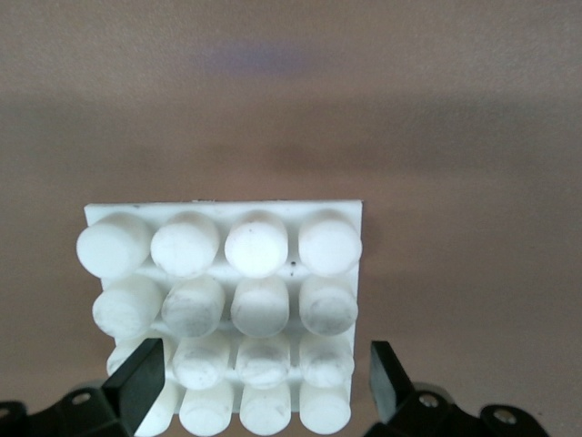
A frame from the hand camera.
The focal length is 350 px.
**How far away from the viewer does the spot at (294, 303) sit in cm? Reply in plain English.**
About 18.1 cm.

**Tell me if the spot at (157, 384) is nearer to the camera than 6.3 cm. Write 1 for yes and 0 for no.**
0

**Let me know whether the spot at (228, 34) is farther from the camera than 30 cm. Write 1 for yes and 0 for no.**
0

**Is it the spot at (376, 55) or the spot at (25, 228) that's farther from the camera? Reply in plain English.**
The spot at (25, 228) lies farther out.

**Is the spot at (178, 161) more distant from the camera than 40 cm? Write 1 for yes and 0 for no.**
0

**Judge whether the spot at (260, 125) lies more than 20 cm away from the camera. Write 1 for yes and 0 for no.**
0

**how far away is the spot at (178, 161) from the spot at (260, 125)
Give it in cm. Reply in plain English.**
Around 4.0 cm.

